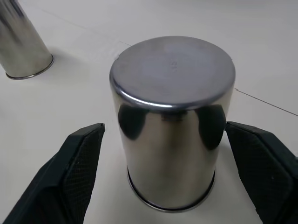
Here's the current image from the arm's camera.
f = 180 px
distance from camera to pixel [127, 96]	7.1 cm
distant one of pixel [153, 205], pixel [164, 108]	Pixel [153, 205]
pixel [255, 141] camera depth	7.2 cm
pixel [123, 73] depth	8.0 cm
